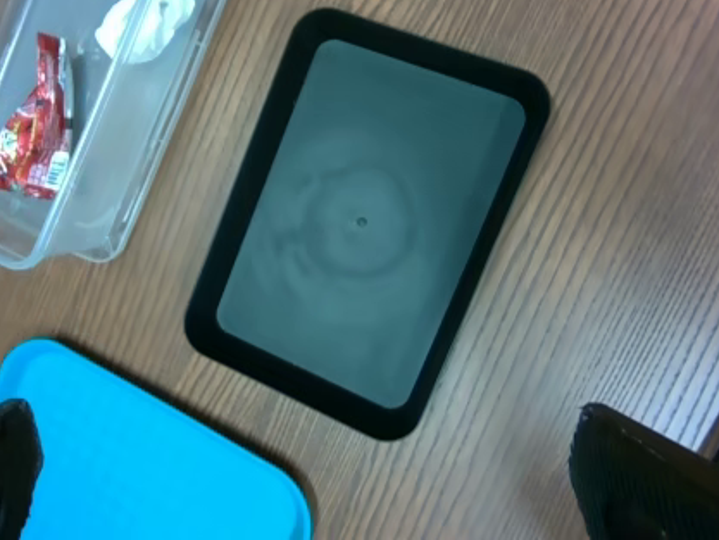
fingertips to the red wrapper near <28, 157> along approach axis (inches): 14.4
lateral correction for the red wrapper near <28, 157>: left
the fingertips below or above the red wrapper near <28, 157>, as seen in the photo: below
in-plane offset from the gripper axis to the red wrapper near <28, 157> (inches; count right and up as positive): -8.9, -2.6
